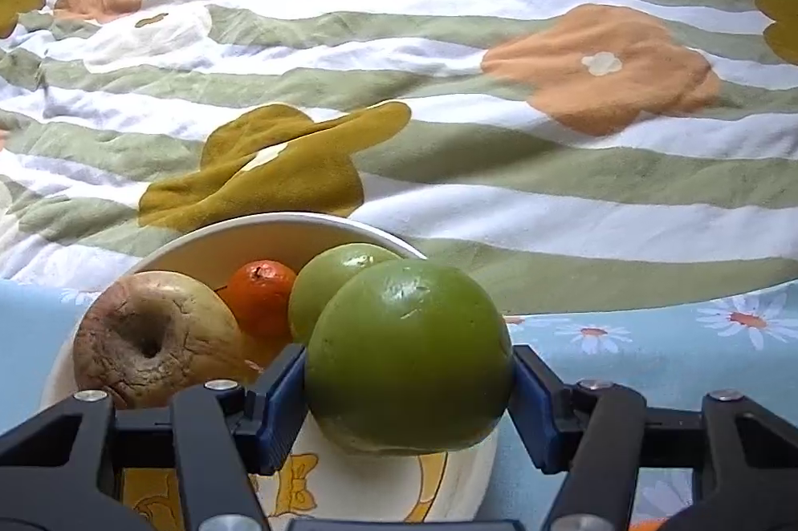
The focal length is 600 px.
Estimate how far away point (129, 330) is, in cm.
21.3
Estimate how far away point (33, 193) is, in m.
0.670
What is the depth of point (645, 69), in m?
0.659
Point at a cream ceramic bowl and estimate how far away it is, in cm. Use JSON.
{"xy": [323, 480], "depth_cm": 22.4}
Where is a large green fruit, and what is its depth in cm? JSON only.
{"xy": [412, 350], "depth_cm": 11.4}
